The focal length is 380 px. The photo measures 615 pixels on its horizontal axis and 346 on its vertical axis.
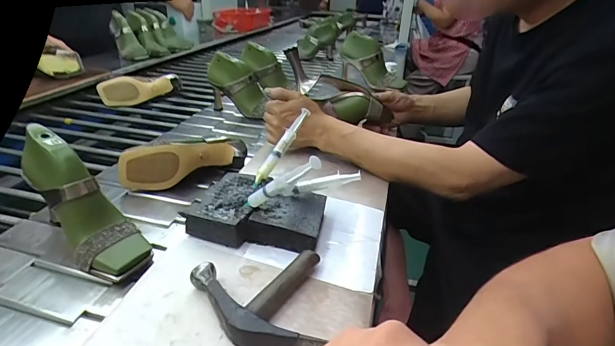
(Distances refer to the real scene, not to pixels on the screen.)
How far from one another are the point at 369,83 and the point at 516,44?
1.883 feet

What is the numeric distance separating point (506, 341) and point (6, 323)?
0.50 meters

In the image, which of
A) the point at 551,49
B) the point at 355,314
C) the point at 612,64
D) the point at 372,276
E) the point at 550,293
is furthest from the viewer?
the point at 551,49

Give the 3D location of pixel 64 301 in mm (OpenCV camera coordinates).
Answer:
(-291, 154, 450)

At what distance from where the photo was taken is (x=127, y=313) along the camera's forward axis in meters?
0.37

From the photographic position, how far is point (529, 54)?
0.63 m

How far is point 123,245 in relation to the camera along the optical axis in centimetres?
52.4

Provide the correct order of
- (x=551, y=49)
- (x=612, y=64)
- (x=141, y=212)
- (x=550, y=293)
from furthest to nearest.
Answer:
(x=141, y=212), (x=551, y=49), (x=612, y=64), (x=550, y=293)

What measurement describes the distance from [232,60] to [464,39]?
6.047ft

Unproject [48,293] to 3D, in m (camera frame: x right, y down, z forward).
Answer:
(-0.317, 0.146, 0.460)

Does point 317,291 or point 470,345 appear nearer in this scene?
point 470,345

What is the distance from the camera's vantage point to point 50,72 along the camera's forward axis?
1150 mm

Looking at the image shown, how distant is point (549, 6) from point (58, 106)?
1.22 meters

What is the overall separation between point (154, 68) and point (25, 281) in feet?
4.13

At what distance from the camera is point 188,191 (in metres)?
0.70

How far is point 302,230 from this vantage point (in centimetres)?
45.5

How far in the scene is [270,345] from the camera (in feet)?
1.11

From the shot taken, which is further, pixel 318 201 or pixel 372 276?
pixel 318 201

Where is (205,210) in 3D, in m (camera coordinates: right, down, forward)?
(-0.129, 0.048, 0.475)

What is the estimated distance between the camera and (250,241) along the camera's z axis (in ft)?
1.55

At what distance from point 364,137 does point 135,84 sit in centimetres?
79.8

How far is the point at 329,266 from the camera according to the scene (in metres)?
0.44
